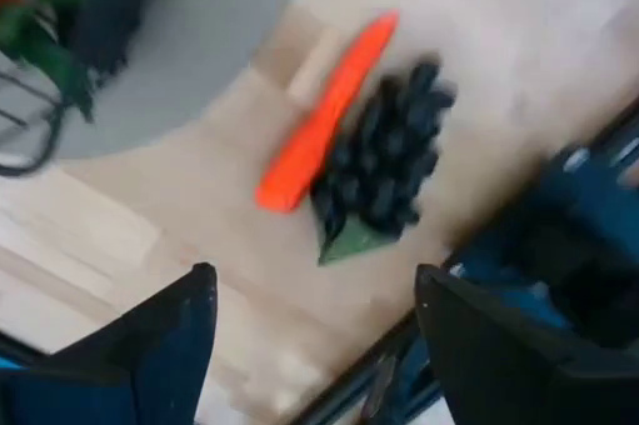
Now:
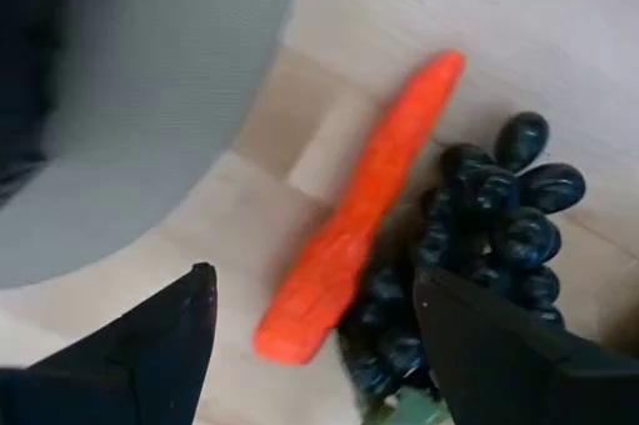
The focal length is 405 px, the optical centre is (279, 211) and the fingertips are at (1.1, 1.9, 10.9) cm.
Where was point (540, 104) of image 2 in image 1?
[442, 51]
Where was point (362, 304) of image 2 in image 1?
[327, 171]
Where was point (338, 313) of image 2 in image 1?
[310, 178]
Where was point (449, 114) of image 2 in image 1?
[388, 53]
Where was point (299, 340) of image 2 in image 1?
[284, 196]
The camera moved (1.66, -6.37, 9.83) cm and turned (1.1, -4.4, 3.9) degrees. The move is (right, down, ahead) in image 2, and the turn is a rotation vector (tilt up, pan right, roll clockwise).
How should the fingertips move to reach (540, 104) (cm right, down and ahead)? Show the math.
Match in image 1: (442, 51)
Lens distortion: small
Without the rotation = (442, 51) rotated by (-1.1, 4.4, -3.9) degrees = (466, 43)
Disparity in x = 466 - 540 = -74 px
Pixels from centre = 466 - 279 = 187 px
Depth = (focal length * move right - pixels from centre * move ahead) / disparity = (405 * 1.66 - 187 * 9.83) / (-74) = (672.3 - 1838.21) / (-74) = -1165.91 / (-74) = 15.8 cm
Right of the camera = (x - centre x) * depth / focal length = (540 - 279) * 15.8 / 405 = 10.2 cm
Down from the camera = (y - centre y) * depth / focal length = (104 - 211) * 15.8 / 405 = -4.2 cm
From the fingertips = (right, down, depth) - fingertips = (10.2, -4.2, 15.8) - (1.1, 1.9, 10.9) = (9.1, -6.1, 4.9) cm
Would the fingertips close on that exact spot? no
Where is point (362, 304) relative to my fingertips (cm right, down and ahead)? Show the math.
Match in image 1: (327, 171)
Lens distortion: small
Without the rotation = (327, 171) rotated by (-1.1, 4.4, -3.9) degrees = (356, 174)
Disparity in y = 174 - 304 = -130 px
Pixels from centre = 174 - 211 = -37 px
Depth = (focal length * move down - pixels from centre * move ahead) / disparity = (405 * (-6.37) - (-37) * 9.83) / (-130) = (-2579.85 - (-363.71)) / (-130) = -2216.14 / (-130) = 17.0 cm
Right of the camera = (x - centre x) * depth / focal length = (362 - 279) * 17.0 / 405 = 3.5 cm
Down from the camera = (y - centre y) * depth / focal length = (304 - 211) * 17.0 / 405 = 3.9 cm
From the fingertips = (right, down, depth) - fingertips = (3.5, 3.9, 17.0) - (1.1, 1.9, 10.9) = (2.4, 2.0, 6.1) cm
Would the fingertips close on that exact spot? no
